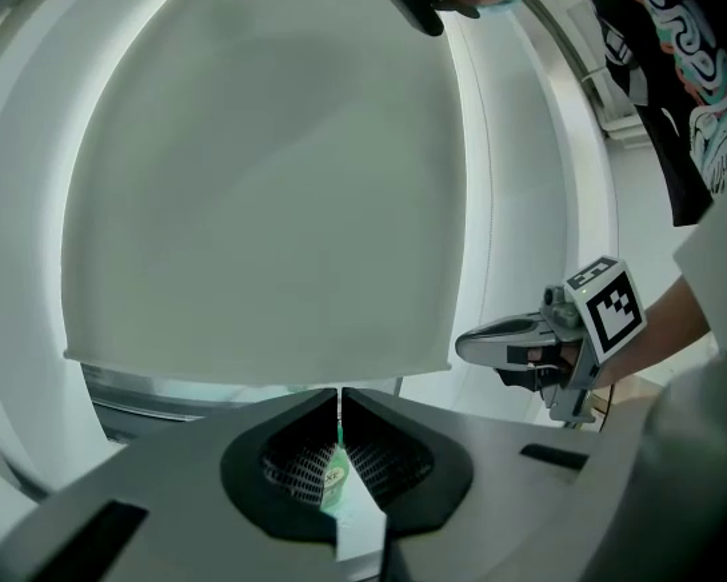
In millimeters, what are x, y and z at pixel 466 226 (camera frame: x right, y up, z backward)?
(230, 143, -419)

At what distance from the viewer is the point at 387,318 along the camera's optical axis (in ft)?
1.20

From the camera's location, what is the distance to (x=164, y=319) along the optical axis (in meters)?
0.22

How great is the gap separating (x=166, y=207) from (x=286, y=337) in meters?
0.27

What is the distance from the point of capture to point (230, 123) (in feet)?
0.70

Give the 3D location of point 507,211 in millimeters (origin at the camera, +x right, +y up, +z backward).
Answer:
(277, 150, -333)

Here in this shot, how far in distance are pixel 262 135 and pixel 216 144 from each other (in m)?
0.07

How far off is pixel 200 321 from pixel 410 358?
383mm

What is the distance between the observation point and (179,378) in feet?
0.78

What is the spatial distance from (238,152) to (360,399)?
345mm

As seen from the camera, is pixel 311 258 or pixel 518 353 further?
pixel 311 258

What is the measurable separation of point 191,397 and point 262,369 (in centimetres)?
46.6

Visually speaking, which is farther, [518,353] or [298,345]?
[298,345]

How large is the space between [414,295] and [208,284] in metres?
0.35

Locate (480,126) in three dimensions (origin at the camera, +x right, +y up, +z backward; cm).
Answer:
(27.5, 37.1, -35.4)

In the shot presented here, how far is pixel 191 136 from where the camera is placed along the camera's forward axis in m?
0.19

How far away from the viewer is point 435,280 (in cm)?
39.7

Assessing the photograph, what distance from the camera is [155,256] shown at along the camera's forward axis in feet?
0.66

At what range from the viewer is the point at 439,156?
36.5 cm

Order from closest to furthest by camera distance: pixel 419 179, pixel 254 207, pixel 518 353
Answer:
1. pixel 518 353
2. pixel 254 207
3. pixel 419 179

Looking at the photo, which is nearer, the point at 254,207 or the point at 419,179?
the point at 254,207

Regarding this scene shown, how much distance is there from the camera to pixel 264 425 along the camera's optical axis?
6.0 centimetres

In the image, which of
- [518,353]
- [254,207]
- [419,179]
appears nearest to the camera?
[518,353]
